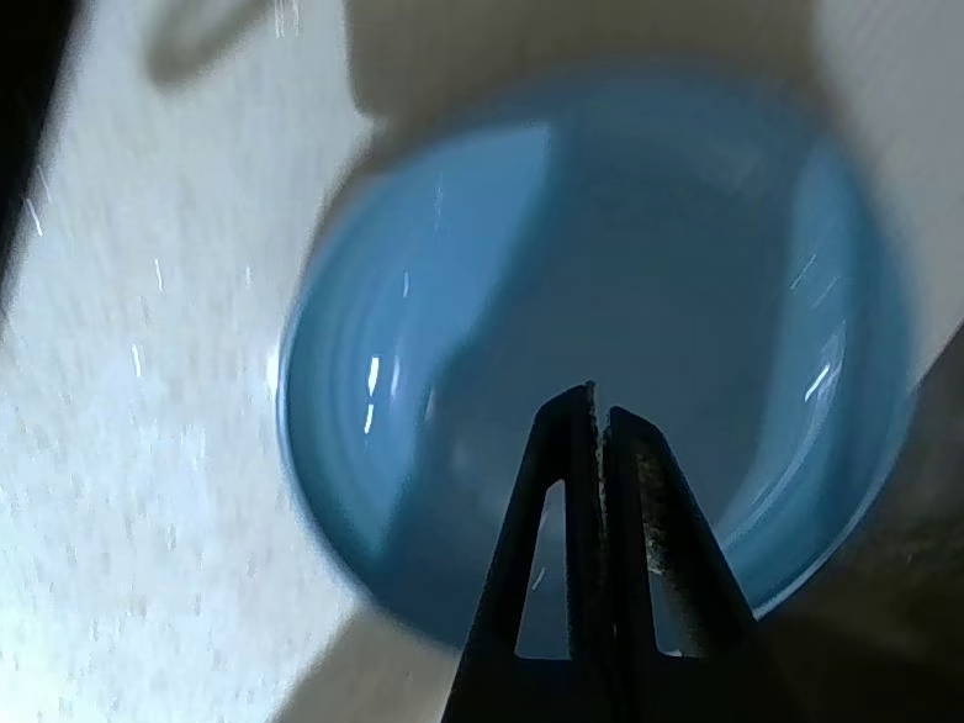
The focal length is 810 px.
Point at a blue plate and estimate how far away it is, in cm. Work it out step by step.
Pixel: (624, 238)
Edges: (281, 381), (908, 319)
Size in the image = √((908 - 281)² + (381 - 319)²) = 630 px
Actual size ≈ 19.5 cm
Distance from the camera = focal length × actual size / size in the image = 810 × 19.5 / 630 = 25.1 cm
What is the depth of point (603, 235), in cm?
24.0
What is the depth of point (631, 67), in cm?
21.8
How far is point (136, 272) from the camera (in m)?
0.219
